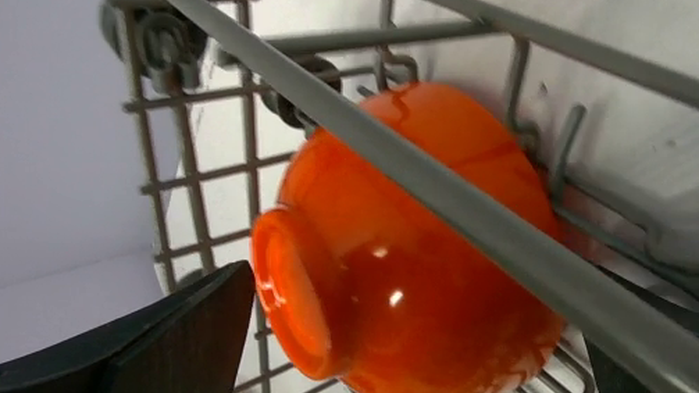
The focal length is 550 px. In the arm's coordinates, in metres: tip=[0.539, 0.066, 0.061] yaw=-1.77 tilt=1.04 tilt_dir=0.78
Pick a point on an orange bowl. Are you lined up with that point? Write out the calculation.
Orange bowl: pixel (378, 299)
Spot straight below the gripper: (410, 259)
Gap right in the picture: about 0.011 m (as if seen from straight overhead; perspective puts the point's pixel left of the landing spot)
Gap up in the picture: about -0.002 m
Picture right, in the arm's axes = (cos(yaw), sin(yaw)) = (cos(-1.77), sin(-1.77)) = (-0.198, -0.980)
Picture up, in the arm's axes = (-sin(yaw), cos(yaw)) = (0.980, -0.198)
Move = gap right * picture right + gap up * picture up = 0.011 * (-0.198, -0.980) + (-0.002) * (0.980, -0.198) = (-0.004, -0.010) m
New position = tip + move = (0.539, 0.066) + (-0.004, -0.010) = (0.535, 0.056) m
Length of the move = sqrt((-0.004)^2 + (-0.010)^2) = 0.011 m
Lined up (within 0.02 m)? 0.011 < 0.02, so yes
